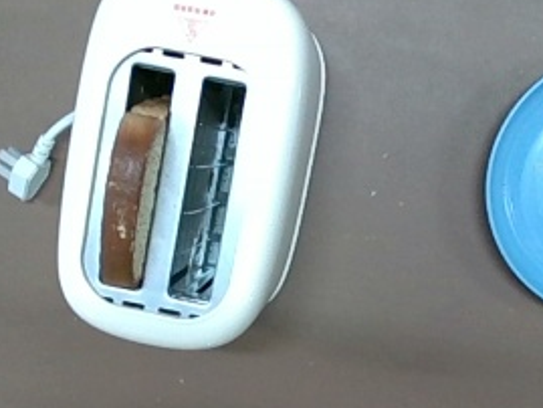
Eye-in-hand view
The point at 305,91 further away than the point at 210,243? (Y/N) N
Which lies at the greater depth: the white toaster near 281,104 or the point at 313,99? point at 313,99
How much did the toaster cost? I can't tell the toaster's price from a photo.
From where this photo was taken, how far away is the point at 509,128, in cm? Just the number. 57.4
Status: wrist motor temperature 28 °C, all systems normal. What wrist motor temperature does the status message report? 28 °C
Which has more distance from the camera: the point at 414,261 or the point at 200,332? point at 414,261
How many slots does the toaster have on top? The toaster has two slots.
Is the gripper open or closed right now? I can't tell, because no part of the gripper is visible in this photo.
